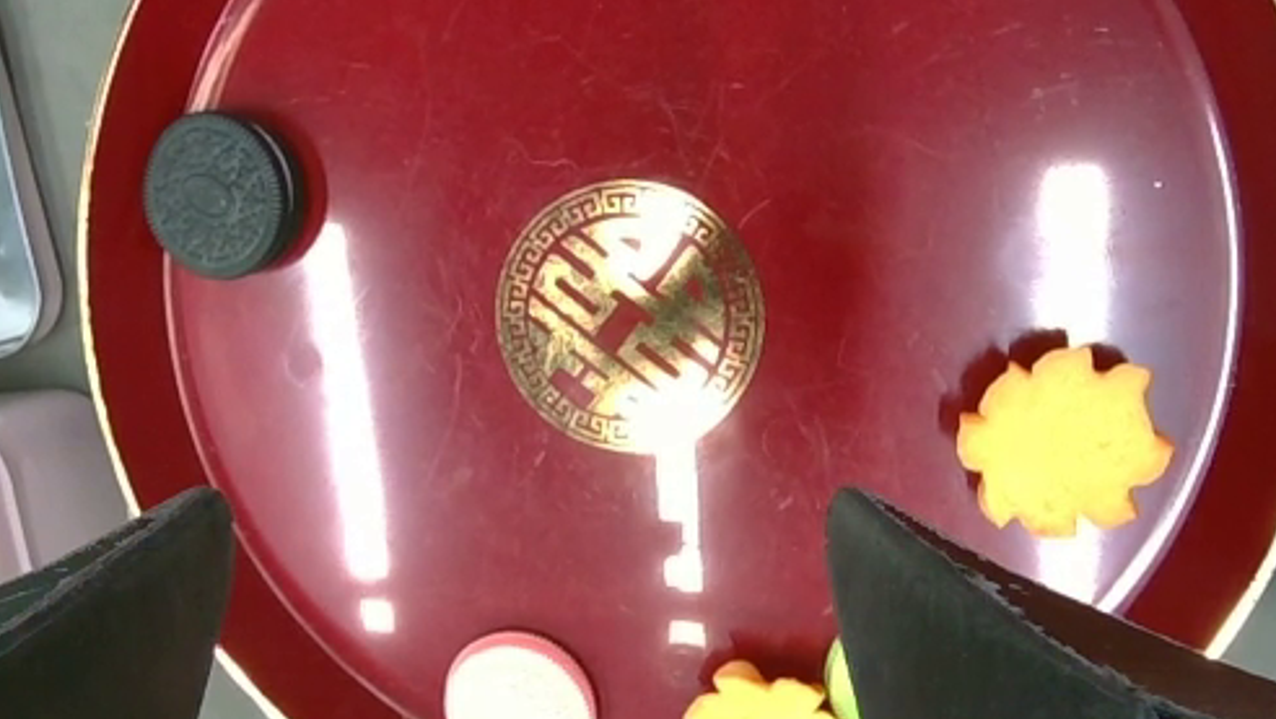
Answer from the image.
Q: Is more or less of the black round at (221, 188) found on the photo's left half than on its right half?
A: more
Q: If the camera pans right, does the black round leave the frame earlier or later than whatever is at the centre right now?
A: earlier
